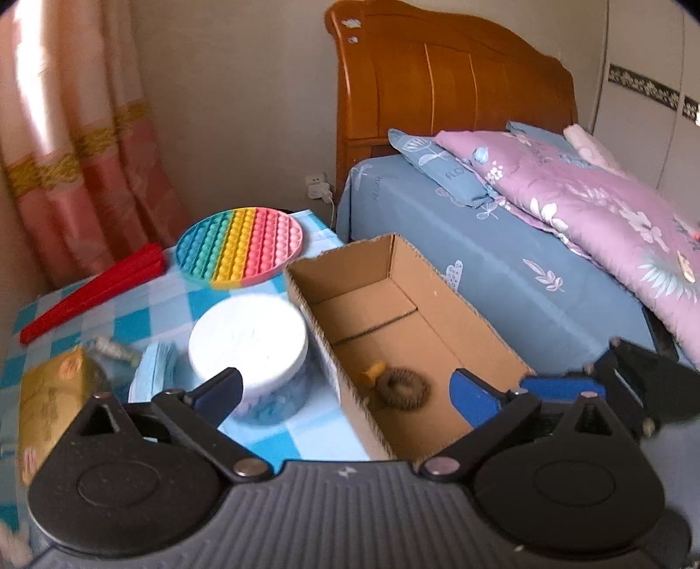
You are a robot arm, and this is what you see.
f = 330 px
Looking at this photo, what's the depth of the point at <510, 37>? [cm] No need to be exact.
About 110 centimetres

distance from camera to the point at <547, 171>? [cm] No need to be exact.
About 78 centimetres

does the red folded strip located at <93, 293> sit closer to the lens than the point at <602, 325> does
Yes

